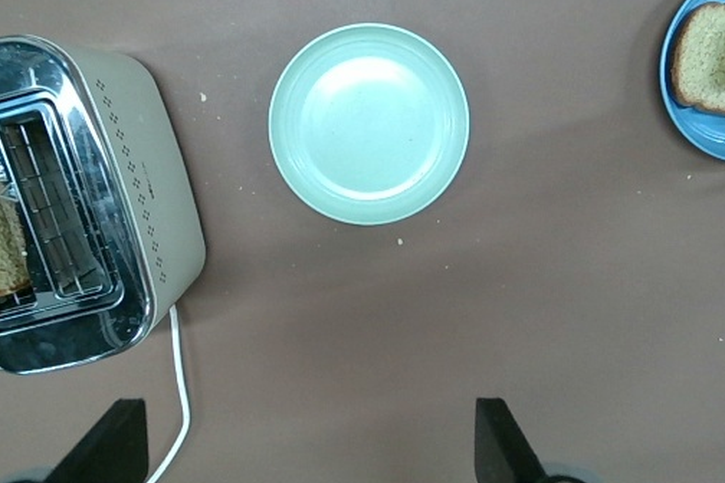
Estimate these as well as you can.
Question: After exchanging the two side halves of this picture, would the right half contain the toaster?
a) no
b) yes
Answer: b) yes

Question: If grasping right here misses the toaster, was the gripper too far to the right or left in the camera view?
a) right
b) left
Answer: a) right

